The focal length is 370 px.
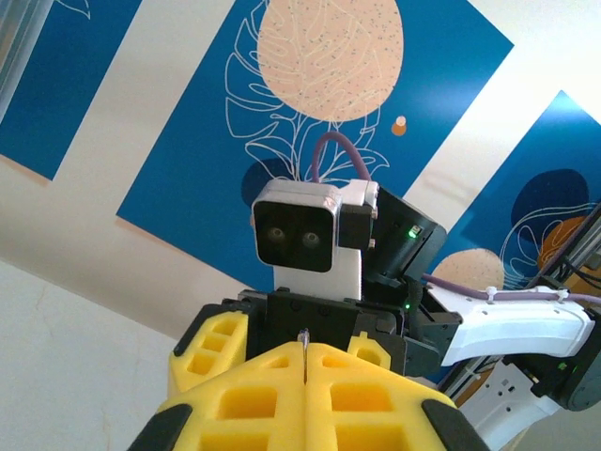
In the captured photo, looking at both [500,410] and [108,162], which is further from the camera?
[108,162]

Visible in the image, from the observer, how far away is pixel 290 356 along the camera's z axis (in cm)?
8.3

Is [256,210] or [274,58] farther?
[274,58]

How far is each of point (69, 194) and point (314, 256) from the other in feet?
1.94

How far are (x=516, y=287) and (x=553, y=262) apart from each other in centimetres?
8.9

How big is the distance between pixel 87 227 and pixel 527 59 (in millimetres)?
818

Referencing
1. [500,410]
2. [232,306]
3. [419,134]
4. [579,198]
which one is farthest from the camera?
[579,198]

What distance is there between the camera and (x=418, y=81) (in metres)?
0.62

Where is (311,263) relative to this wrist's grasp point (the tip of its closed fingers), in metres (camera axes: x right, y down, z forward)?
(0.004, -0.015, 0.097)

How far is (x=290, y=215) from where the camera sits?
0.18 metres

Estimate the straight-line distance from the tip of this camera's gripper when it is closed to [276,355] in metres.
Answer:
0.01

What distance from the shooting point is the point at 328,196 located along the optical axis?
17.9 cm

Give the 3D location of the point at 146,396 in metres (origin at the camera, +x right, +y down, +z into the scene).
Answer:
(-0.220, 0.244, 0.522)

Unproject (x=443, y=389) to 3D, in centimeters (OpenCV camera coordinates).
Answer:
(32.1, 37.0, 82.5)

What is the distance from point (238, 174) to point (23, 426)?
435mm

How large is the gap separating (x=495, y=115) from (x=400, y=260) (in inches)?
20.93

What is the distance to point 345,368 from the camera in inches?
3.03

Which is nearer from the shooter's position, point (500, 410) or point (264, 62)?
point (500, 410)

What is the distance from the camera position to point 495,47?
24.44 inches

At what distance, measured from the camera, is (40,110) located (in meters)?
0.57

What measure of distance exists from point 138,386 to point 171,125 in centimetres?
40.3

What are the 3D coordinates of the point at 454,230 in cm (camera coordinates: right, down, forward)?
(30.1, 1.1, 72.5)

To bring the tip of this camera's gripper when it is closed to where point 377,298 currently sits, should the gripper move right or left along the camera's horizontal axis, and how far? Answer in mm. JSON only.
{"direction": "right", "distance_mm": 59}

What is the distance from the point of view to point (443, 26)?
1.972 feet

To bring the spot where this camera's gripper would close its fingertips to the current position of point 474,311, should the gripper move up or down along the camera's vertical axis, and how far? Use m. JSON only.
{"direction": "down", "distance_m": 0.044}

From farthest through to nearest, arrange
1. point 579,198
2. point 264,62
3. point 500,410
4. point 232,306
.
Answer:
point 579,198 → point 264,62 → point 500,410 → point 232,306

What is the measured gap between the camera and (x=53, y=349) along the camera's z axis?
496 millimetres
